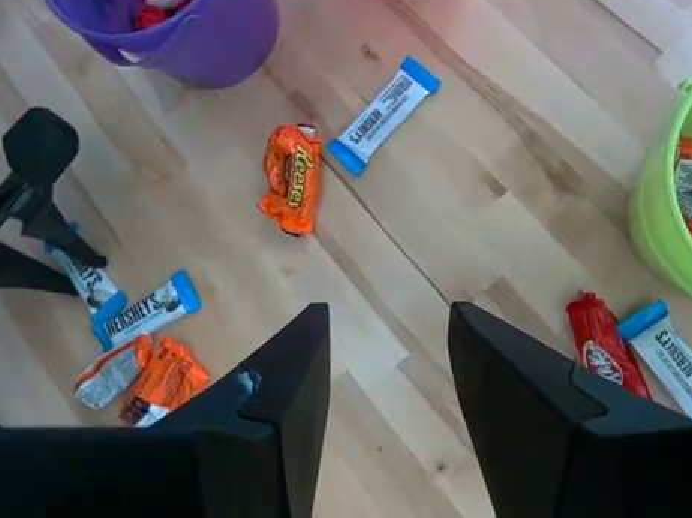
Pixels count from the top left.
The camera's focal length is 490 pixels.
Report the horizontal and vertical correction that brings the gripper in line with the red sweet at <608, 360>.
Translate 152 mm right and 122 mm down.
